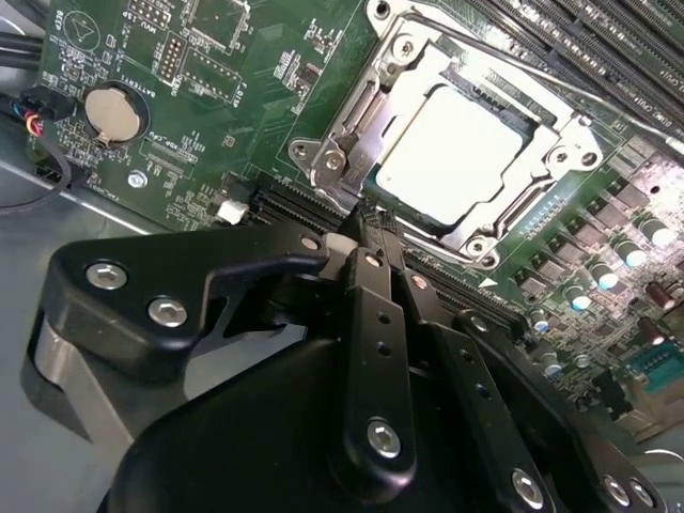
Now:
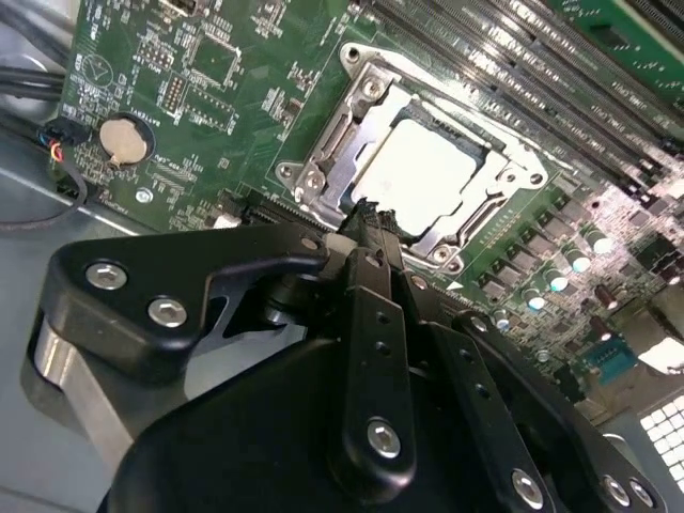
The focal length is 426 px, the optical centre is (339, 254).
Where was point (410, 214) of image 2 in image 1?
[441, 201]
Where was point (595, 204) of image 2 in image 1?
[655, 189]
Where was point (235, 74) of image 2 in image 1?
[243, 34]
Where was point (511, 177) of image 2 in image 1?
[561, 157]
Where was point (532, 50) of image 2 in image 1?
[596, 2]
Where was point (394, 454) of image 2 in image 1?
on the gripper
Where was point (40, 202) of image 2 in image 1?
[15, 185]
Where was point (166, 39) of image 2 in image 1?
out of view
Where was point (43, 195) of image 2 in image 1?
[19, 177]
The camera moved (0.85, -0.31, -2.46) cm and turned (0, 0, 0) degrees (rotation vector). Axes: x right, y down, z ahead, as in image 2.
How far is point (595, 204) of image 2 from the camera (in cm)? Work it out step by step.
Match in image 1: (655, 189)
Lens distortion: small
Without the rotation = (655, 189) rotated by (0, 0, 0) degrees = (655, 189)
Shift in x = 655 - 595 = 60 px
Pixels from centre = 655 - 339 = 316 px
Depth = (focal length * move right - pixels from centre * move ahead) / shift = (426 * 0.85 - 316 * (-2.46)) / 60 = (362.1 - (-777.36)) / 60 = 1139.46 / 60 = 19.0 cm
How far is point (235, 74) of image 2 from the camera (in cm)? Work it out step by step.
Match in image 1: (243, 34)
Lens distortion: small
Without the rotation = (243, 34) rotated by (0, 0, 0) degrees = (243, 34)
Shift in y = 34 - 74 = -40 px
Pixels from centre = 34 - 254 = -220 px
Depth = (focal length * move down - pixels from centre * move ahead) / shift = (426 * (-0.31) - (-220) * (-2.46)) / (-40) = (-132.06 - 541.2) / (-40) = -673.26 / (-40) = 16.8 cm
